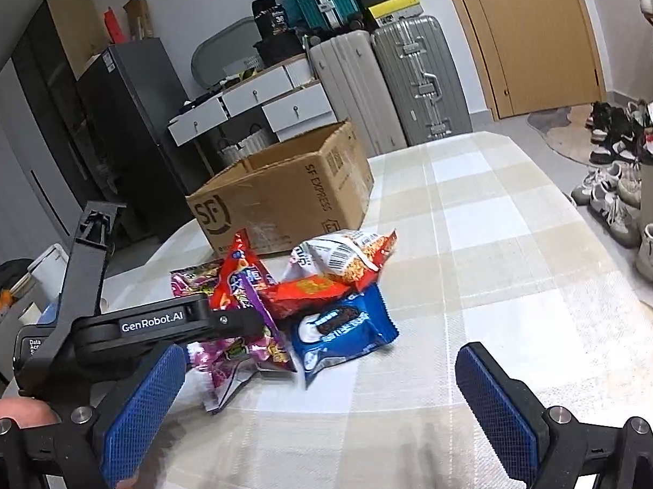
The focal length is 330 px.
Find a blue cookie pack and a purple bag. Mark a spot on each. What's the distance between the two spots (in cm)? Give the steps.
Blue cookie pack: pixel (342, 332), depth ≈ 23.9 cm
Purple bag: pixel (245, 354), depth ≈ 25.3 cm
Difference in the image plane ≈ 7.9 cm
Depth difference = 25.3 − 23.9 = 1.4 cm
Total distance = √(difference in the image plane² + depth difference²) = √(7.9² + 1.4²) = 8.0 cm
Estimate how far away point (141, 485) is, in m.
0.198
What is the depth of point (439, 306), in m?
0.259
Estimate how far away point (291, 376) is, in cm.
25.6
